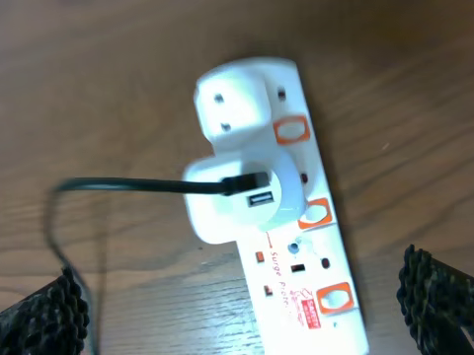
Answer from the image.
**how far forward must the claw go to be level with the white socket strip at <302, 290>
I need it in cm. Digits only.**
8.4

**I need to center on the white socket strip at <302, 290>. Shift left or right?**
right

